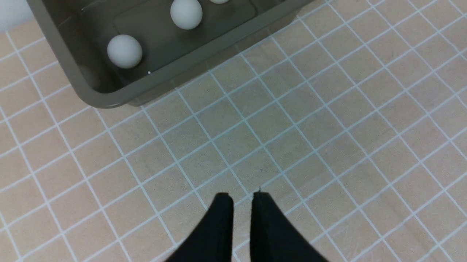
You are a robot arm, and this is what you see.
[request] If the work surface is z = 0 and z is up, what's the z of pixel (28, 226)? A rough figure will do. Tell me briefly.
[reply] Its height is 0.00m.
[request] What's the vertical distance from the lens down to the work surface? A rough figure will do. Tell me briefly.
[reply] The camera is at 0.38m.
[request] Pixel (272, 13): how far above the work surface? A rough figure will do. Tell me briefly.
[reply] It's 0.09m up.
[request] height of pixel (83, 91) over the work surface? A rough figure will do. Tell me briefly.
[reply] It's 0.09m up.
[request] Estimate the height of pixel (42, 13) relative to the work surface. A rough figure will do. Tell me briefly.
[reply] It's 0.09m up.
